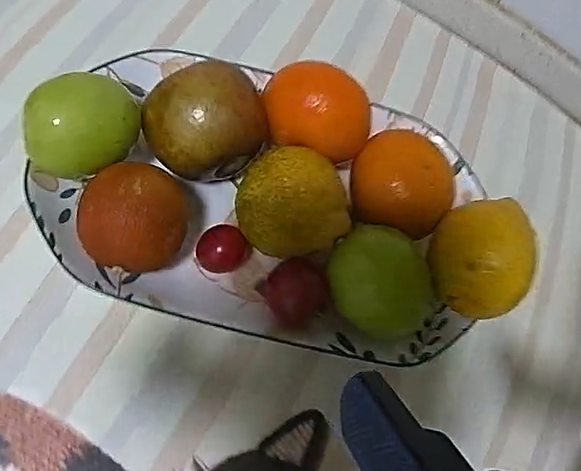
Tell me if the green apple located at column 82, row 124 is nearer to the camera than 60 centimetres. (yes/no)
yes
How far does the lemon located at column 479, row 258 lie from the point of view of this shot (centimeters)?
The depth is 25.2 centimetres.
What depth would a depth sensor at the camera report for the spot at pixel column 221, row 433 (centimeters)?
26.1 centimetres, roughly.
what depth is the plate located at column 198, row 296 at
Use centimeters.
The camera is 26.5 centimetres from the plate located at column 198, row 296.
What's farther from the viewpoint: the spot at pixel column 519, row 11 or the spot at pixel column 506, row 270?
The spot at pixel column 519, row 11, by depth.
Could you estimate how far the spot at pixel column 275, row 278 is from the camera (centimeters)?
26.3 centimetres, roughly.
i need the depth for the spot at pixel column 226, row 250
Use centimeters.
Its depth is about 26.8 centimetres.
